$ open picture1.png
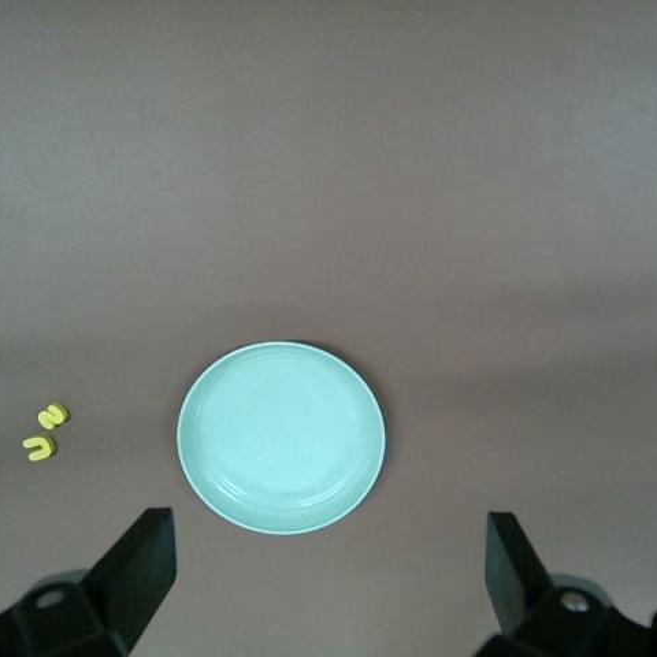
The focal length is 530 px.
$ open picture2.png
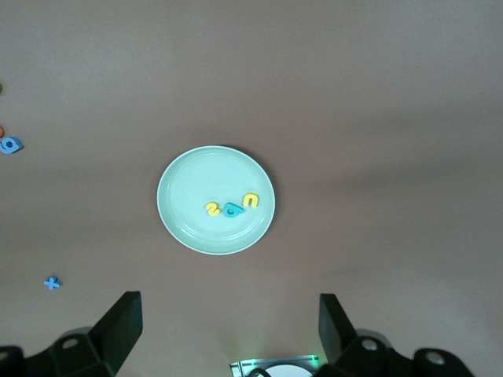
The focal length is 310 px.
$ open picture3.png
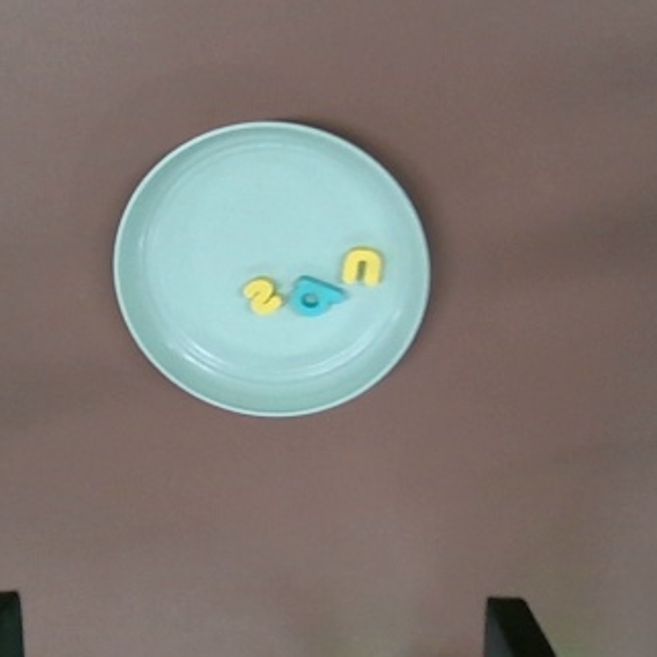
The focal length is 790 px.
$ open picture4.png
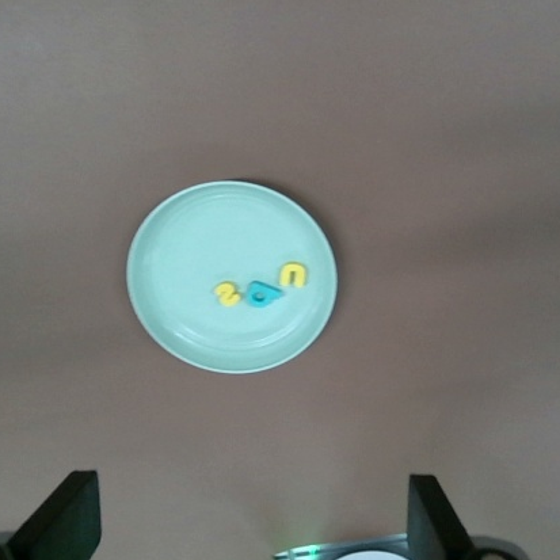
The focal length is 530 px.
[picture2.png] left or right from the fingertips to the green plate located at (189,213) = Left.
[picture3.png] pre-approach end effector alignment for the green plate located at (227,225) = Left: 1.6 inches, up: 3.3 inches.
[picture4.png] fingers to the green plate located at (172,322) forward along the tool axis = 14.9 inches.
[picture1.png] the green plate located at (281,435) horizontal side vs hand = Left.
